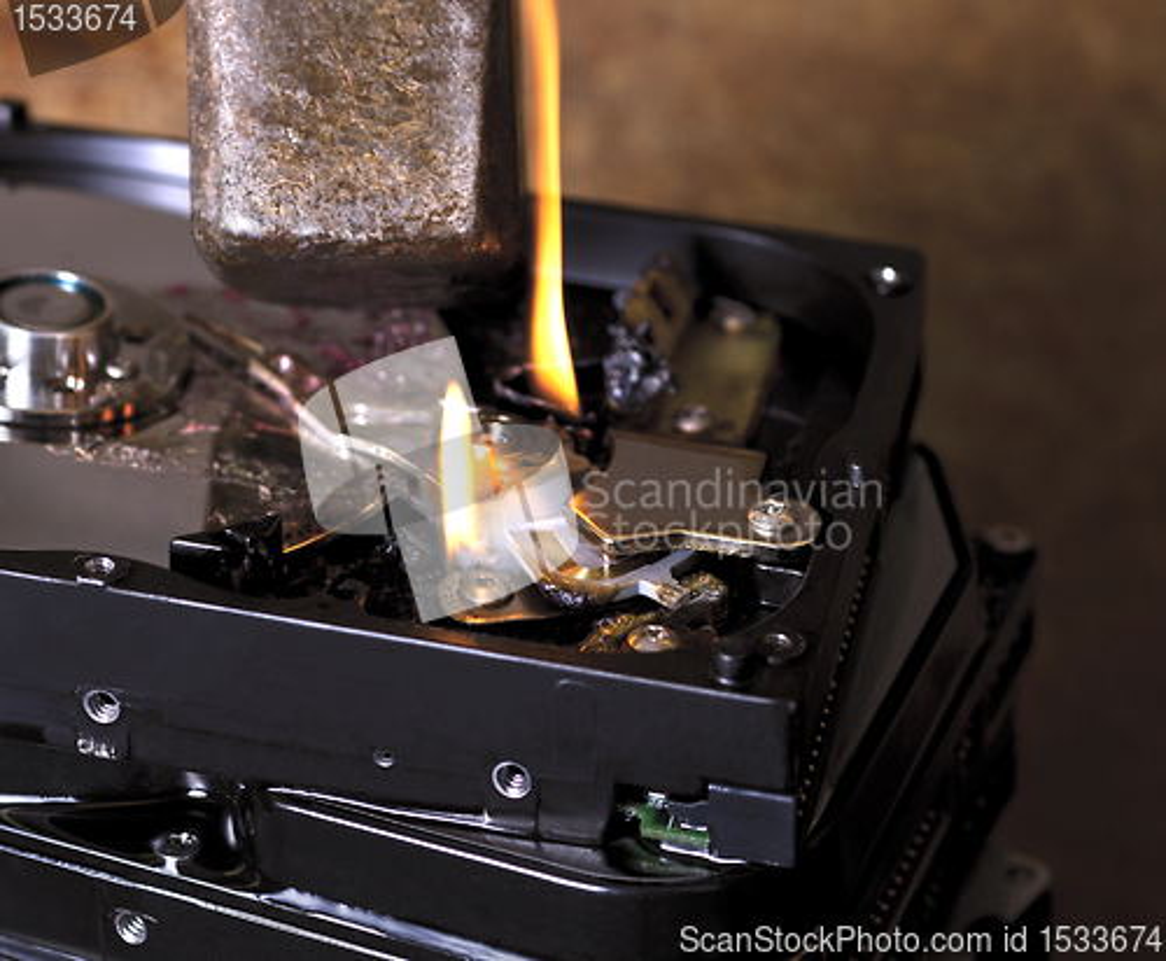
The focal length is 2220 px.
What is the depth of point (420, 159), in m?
0.247
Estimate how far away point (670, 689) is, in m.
0.208
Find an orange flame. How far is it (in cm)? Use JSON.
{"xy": [458, 474], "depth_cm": 23.7}
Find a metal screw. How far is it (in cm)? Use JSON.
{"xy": [784, 523], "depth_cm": 23.1}
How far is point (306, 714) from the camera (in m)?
0.219
